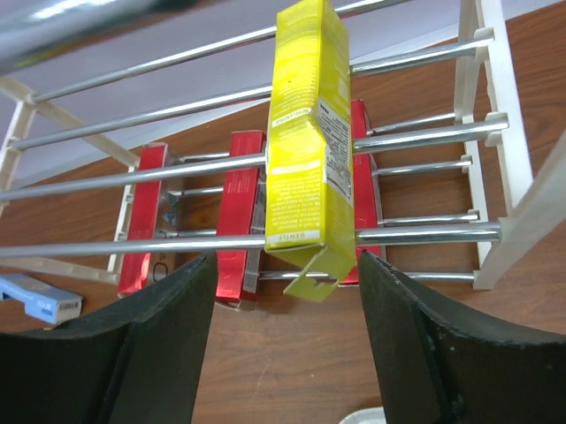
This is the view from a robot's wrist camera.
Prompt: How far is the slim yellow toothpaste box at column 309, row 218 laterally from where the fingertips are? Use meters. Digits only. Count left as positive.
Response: -0.011

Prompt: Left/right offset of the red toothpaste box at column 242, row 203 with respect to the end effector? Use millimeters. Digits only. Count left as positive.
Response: +49

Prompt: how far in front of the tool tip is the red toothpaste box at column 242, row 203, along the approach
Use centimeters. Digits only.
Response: 16.5

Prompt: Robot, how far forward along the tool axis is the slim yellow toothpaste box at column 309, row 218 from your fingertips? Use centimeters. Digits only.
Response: 2.0

